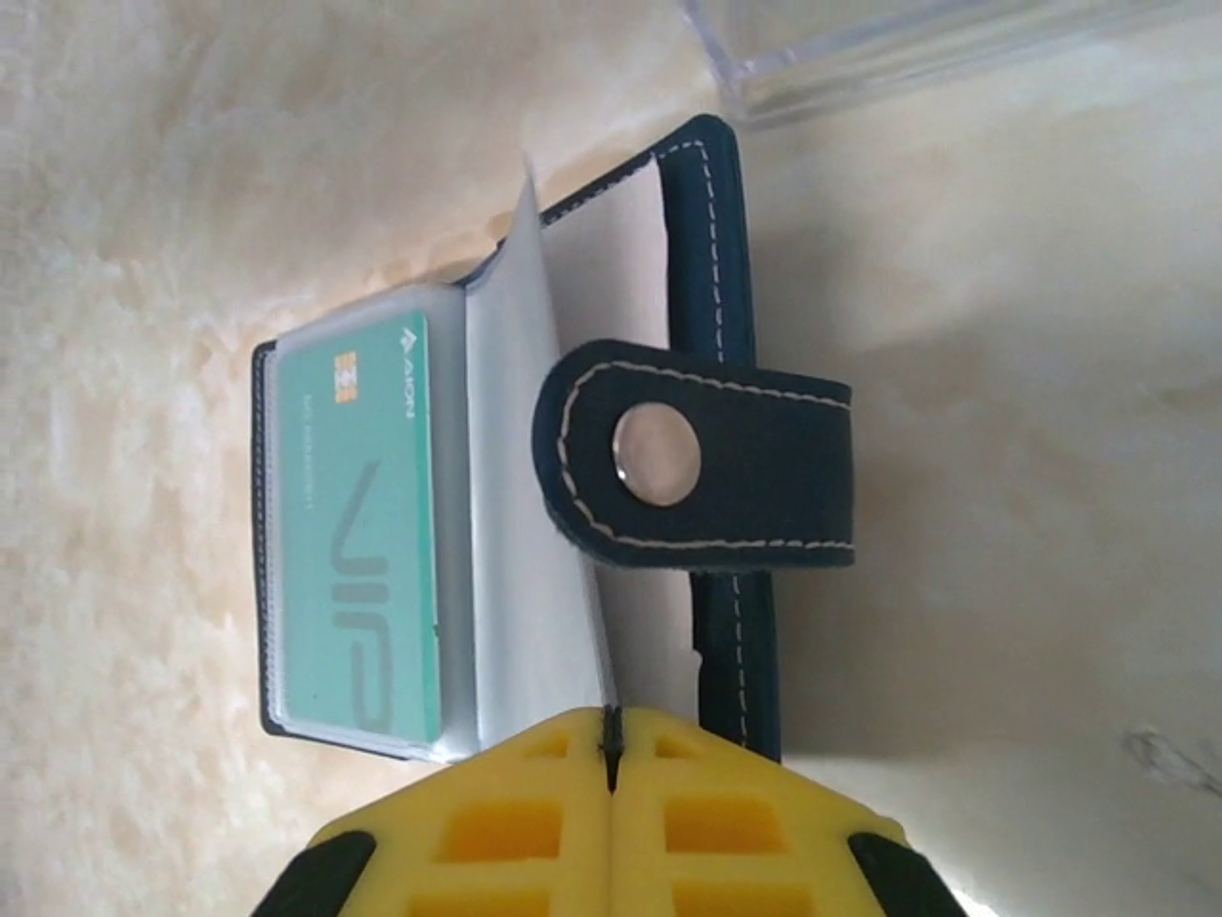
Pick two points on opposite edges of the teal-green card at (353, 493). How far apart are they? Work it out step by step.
True span ≈ 8.5 cm
Edge pixels: (348, 333), (361, 730)
Span in pixels = √((361 − 348)² + (730 − 333)²) = 397 px
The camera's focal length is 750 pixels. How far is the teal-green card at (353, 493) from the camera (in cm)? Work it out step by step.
Depth = focal length × true span / span in pixels = 750 × 8.5 / 397 = 16.1 cm
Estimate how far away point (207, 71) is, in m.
0.244
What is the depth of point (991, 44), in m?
0.105
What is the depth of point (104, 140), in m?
0.292
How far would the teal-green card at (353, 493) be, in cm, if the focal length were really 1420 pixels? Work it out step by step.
Depth = focal length × true span / span in pixels = 1420 × 8.5 / 397 = 30.4 cm
